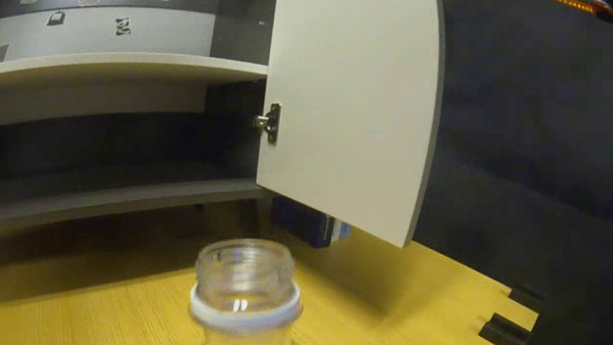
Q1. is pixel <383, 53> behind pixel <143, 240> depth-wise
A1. no

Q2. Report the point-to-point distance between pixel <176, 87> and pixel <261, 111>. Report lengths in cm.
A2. 21.7 centimetres

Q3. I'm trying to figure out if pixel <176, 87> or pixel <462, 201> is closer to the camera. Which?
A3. pixel <176, 87>

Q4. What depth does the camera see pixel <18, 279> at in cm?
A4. 25.7 centimetres

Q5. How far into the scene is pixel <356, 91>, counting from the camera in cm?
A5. 30.2 centimetres

